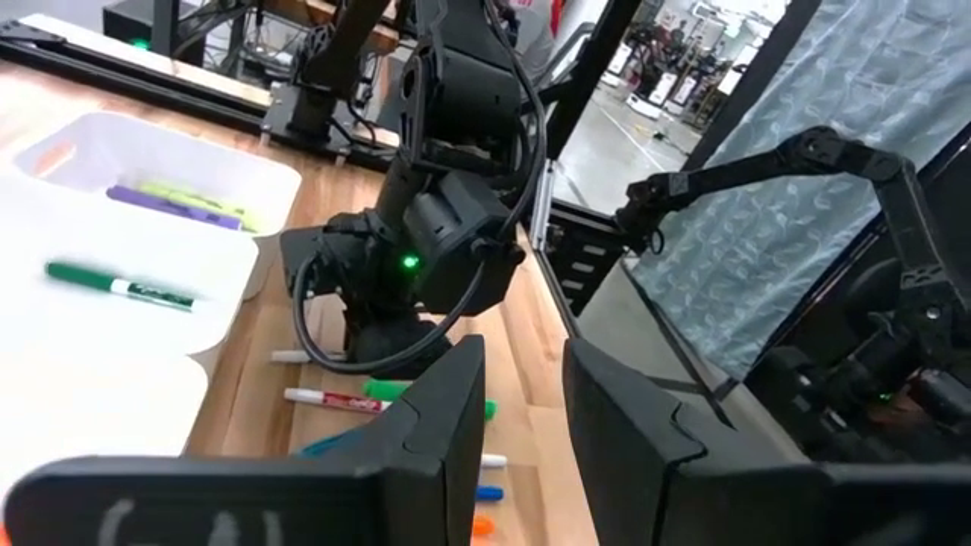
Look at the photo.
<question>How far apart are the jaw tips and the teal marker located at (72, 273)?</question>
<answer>About 17.2 in from the teal marker located at (72, 273).</answer>
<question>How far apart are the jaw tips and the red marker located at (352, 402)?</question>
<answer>About 13.1 in from the red marker located at (352, 402).</answer>
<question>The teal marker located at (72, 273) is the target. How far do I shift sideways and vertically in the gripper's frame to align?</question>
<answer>The in-plane displacement from the gripper axis to the teal marker located at (72, 273) amounts to 13.4 in to the left and 2.9 in down.</answer>
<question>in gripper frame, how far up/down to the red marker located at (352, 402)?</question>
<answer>For the arm to point straight at the red marker located at (352, 402), its up/down shift in gripper coordinates is 7.1 in down.</answer>
